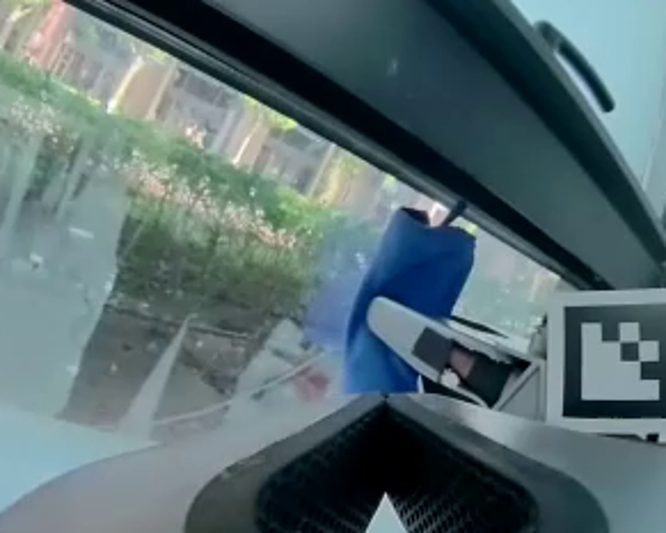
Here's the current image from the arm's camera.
Q: Identify the one closer to the camera: the spot at pixel (305, 259) or the spot at pixel (582, 129).
A: The spot at pixel (582, 129)
Q: Identify the one closer to the camera: the spot at pixel (399, 40) or the spot at pixel (447, 186).
A: The spot at pixel (399, 40)
Q: Identify the one closer to the camera: the spot at pixel (406, 99) or the spot at pixel (392, 186).
A: The spot at pixel (406, 99)
Q: Between the spot at pixel (582, 129) and the spot at pixel (447, 186), what's the distance?
A: About 0.114 m
Q: what depth is the spot at pixel (559, 296) at
A: About 0.135 m
